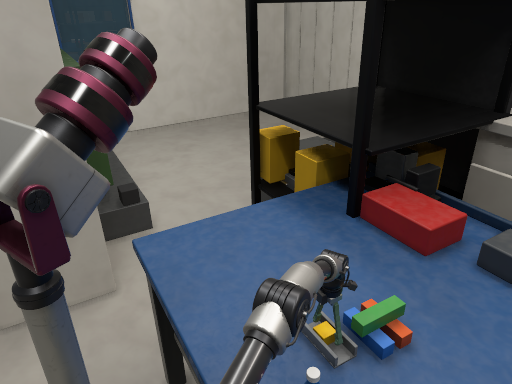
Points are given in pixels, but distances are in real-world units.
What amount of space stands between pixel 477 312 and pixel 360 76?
3.396ft

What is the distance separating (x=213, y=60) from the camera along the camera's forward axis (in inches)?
270.05

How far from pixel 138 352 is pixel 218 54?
5660 mm

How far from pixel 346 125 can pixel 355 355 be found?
1303 millimetres

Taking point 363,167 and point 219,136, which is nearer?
point 363,167

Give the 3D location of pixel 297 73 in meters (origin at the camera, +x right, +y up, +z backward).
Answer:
(0.804, 2.295, -7.393)

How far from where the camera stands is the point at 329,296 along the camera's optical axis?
113.4cm

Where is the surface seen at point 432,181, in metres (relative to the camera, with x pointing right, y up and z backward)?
(0.930, 0.055, -2.012)

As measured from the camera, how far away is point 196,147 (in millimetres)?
5809

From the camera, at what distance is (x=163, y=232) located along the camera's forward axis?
1.864 meters

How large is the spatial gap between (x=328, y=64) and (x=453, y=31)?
429.1 cm

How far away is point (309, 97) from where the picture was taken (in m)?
2.766

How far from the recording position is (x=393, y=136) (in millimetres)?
1939

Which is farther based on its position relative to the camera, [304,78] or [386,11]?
[304,78]

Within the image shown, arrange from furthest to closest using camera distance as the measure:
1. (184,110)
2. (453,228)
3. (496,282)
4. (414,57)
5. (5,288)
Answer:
(184,110) > (414,57) > (5,288) > (453,228) > (496,282)

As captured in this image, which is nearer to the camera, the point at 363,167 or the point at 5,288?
the point at 363,167

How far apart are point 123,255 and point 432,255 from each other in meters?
2.574

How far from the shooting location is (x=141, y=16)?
600.7 centimetres

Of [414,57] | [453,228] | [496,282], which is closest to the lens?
[496,282]

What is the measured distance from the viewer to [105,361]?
7.699 ft

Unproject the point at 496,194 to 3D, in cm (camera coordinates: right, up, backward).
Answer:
(140.2, -1.5, -222.5)

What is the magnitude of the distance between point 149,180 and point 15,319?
2.394 m

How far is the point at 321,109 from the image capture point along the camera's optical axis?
2453 mm
